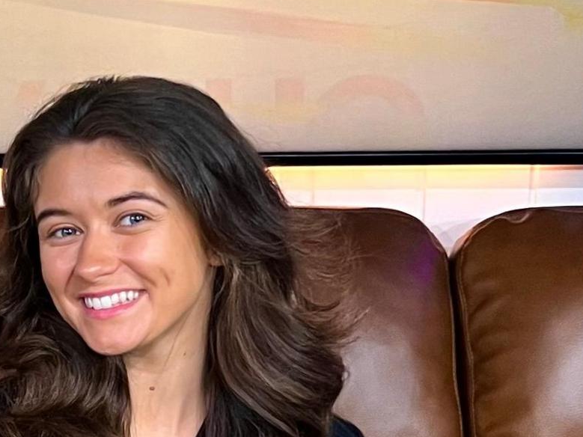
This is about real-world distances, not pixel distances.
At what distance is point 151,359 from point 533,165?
844mm

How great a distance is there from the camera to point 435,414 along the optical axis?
64.4 inches

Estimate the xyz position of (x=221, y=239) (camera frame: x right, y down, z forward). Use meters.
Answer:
(-0.08, 0.02, 1.24)

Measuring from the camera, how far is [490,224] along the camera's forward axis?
1.73m

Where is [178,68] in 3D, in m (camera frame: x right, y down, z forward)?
(-0.17, -0.23, 1.76)

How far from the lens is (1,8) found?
1699 millimetres

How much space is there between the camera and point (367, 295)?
5.33 feet

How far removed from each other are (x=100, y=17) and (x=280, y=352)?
0.67 meters

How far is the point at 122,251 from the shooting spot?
1.18 metres

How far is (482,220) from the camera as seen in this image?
72.1 inches

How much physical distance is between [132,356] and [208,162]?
25 centimetres

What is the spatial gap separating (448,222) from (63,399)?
0.86 metres

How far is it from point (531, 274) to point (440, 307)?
13 cm

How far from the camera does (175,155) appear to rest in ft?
3.92

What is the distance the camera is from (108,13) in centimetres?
173

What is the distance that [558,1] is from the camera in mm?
1829

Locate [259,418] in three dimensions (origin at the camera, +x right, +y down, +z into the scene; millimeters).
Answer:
(-40, 222, 1328)
